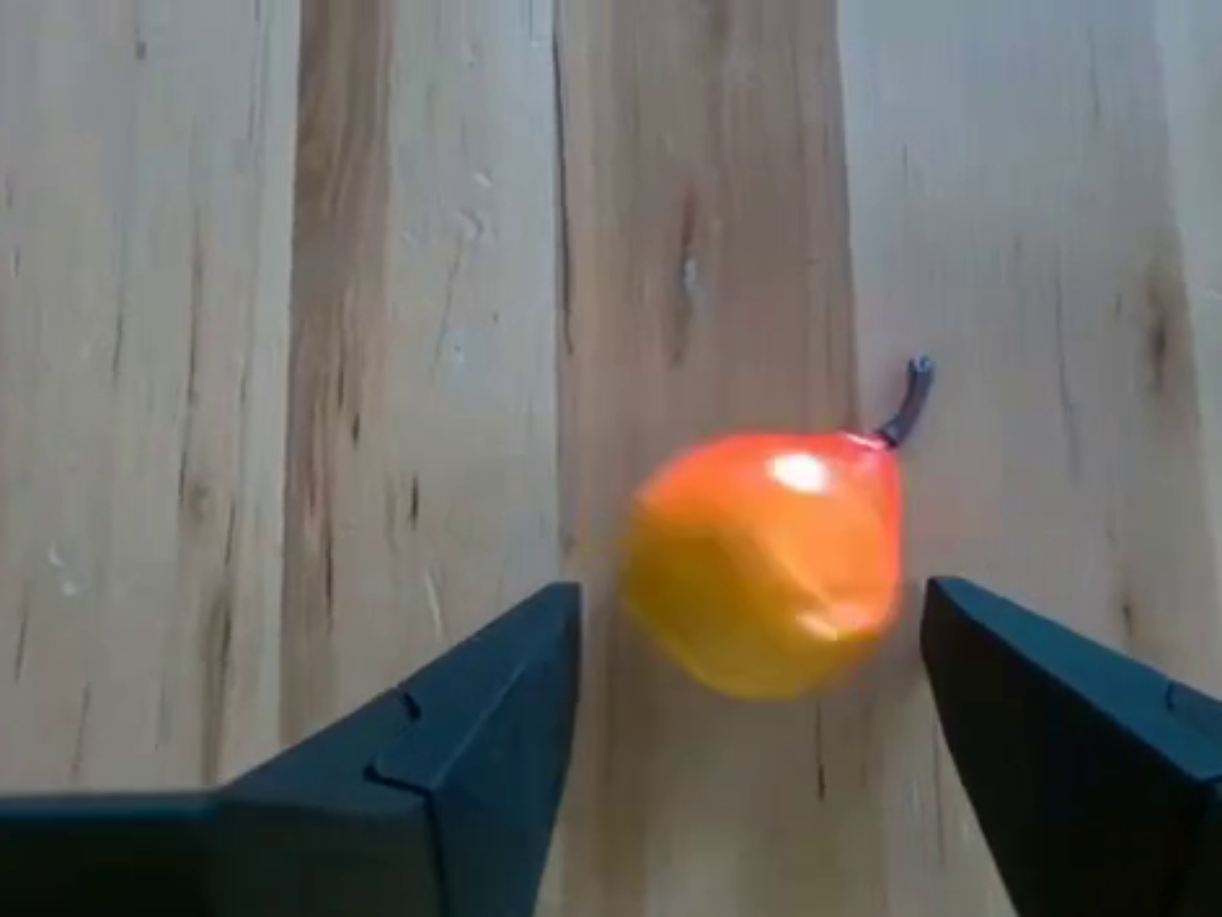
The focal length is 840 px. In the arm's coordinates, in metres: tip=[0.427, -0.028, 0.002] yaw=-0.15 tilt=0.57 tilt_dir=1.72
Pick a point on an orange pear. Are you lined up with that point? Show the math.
Orange pear: pixel (766, 561)
Going straight down, the gripper lands at: (769, 605)
Gap right in the picture ≈ 0.001 m
Gap up in the picture ≈ 0.005 m
Picture right, in the arm's axes = (cos(yaw), sin(yaw)) = (cos(-0.15), sin(-0.15)) = (0.989, -0.149)
Picture up, in the arm's axes = (-sin(yaw), cos(yaw)) = (0.149, 0.989)
Move = gap right × picture right + gap up × picture up = 0.001 × (0.989, -0.149) + 0.005 × (0.149, 0.989) = (0.002, 0.005) m
Goal = tip + move = (0.427, -0.028) + (0.002, 0.005) = (0.429, -0.023) m
Distance to move = √(0.002² + 0.005²) = 0.005 m
Lined up (within 0.02 m)? 0.005 < 0.02, so yes
